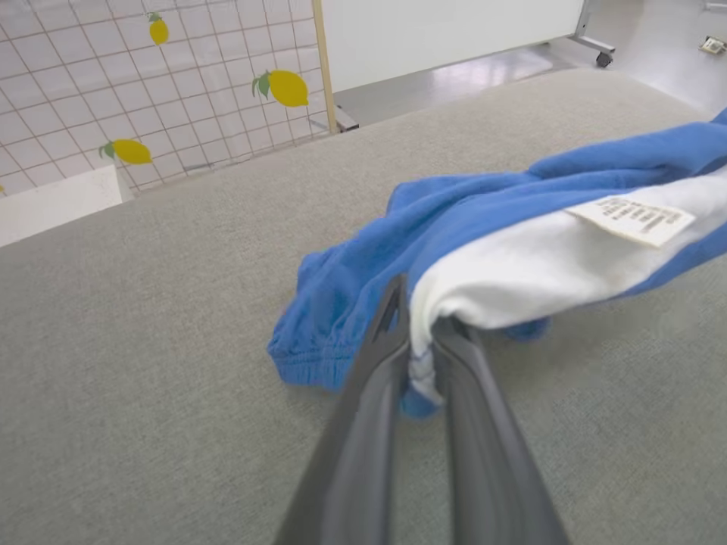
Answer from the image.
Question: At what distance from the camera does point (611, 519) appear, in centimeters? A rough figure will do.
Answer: 17 centimeters

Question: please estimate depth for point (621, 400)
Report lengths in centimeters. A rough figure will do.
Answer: 20 centimeters

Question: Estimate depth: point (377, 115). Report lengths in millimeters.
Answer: 1143 millimeters

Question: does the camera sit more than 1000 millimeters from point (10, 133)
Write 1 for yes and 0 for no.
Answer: 0

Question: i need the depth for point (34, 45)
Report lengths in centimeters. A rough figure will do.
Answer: 58 centimeters

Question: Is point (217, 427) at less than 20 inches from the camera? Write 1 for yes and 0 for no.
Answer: 1

